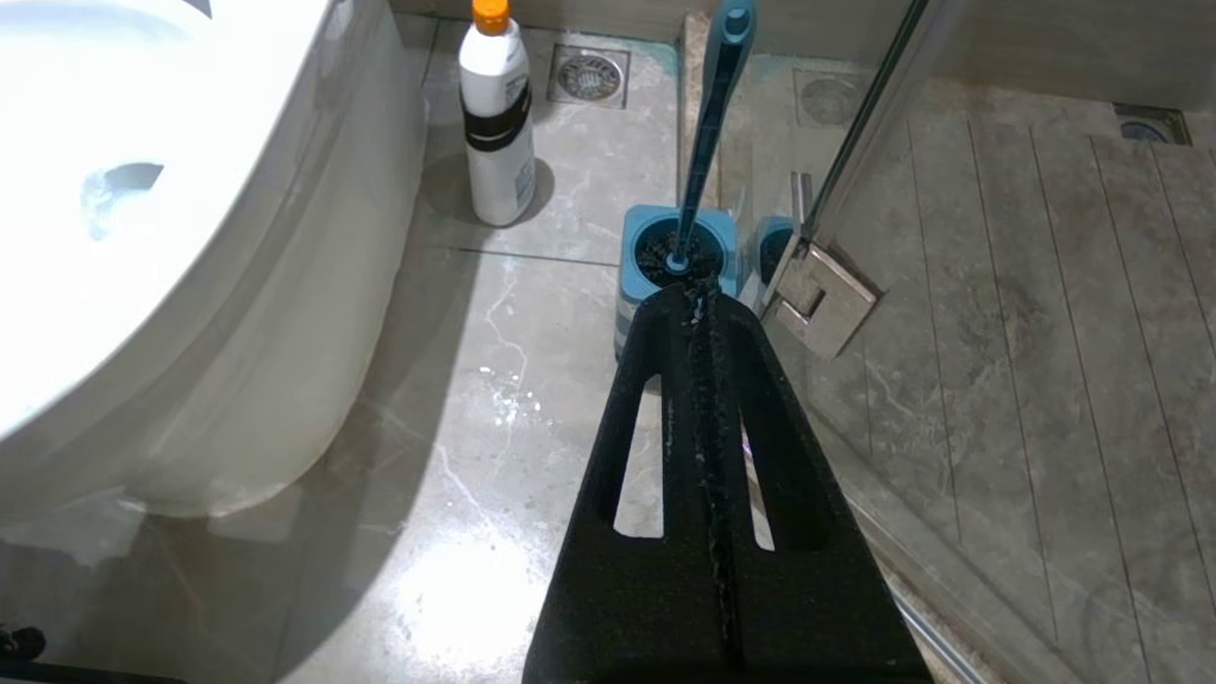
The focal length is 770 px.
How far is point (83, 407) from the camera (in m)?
0.365
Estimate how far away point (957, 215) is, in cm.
39.6
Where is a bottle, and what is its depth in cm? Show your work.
Position in the image: (497, 110)
Opposite edges: (461, 110), (531, 104)
Size in the image = sqrt((531 - 461)**2 + (110 - 104)**2) = 70 px
Actual size ~ 7.0 cm
Depth = focal length * actual size / size in the image = 770 * 7.0 / 70 = 77.0 cm
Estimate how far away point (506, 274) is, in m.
0.855
